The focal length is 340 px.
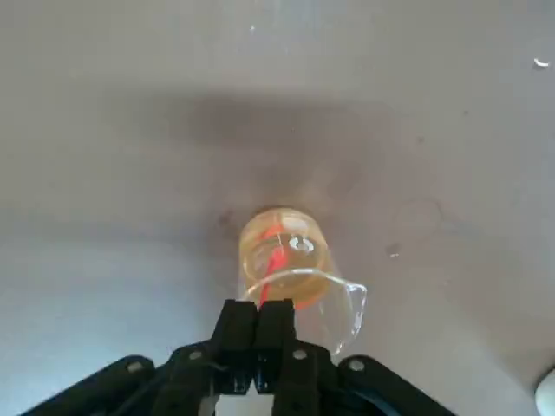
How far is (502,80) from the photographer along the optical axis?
0.239 meters

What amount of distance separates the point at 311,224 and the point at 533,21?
204 mm

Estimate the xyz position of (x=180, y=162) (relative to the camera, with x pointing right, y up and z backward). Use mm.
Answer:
(-73, 36, -245)

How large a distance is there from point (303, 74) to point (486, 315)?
11.68 inches

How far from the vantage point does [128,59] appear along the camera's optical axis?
0.701 feet

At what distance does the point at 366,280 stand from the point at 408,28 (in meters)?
0.203

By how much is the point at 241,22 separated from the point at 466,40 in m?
0.152

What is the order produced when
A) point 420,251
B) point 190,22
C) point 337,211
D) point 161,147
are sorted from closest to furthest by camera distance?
1. point 190,22
2. point 161,147
3. point 337,211
4. point 420,251

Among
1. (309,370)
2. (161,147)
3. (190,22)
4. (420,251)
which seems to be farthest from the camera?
(420,251)

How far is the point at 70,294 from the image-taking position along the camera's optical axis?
28.4cm

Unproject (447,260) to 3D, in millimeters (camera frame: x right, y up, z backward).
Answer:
(151, -44, -303)

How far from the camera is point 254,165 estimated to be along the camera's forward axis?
0.250 meters

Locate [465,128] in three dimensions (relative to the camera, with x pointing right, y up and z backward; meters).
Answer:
(0.140, 0.063, -0.252)

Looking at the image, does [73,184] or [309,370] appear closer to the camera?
[309,370]

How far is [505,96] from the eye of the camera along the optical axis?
0.244 m

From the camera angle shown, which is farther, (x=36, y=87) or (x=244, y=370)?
(x=36, y=87)

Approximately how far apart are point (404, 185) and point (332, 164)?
6.3 cm

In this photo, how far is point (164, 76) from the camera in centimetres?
22.0

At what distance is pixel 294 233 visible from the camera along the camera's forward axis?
0.225 m

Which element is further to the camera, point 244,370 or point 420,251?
point 420,251

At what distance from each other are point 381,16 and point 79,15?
188 mm

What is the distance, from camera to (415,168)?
263mm

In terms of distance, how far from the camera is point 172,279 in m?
0.287
